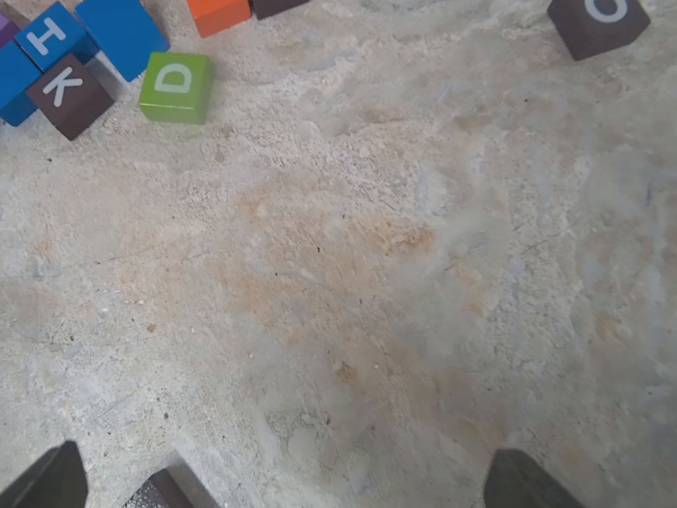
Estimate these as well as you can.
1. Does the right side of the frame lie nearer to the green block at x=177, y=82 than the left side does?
No.
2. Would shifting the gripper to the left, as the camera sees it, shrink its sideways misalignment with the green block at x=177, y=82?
Yes.
